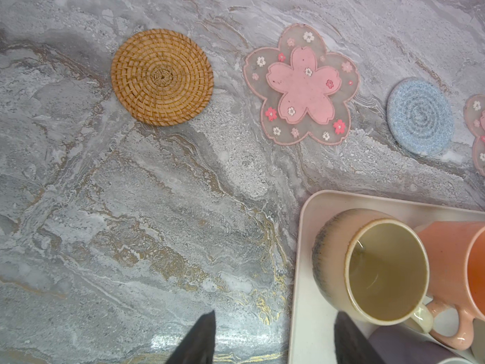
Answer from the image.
Width across the woven rattan coaster at (160, 66), please. I need it in centimetres.

11 cm

Between the blue-grey knitted coaster at (420, 119) and the beige-yellow cup at (371, 279), how far is it? I need it in centimetres.

22 cm

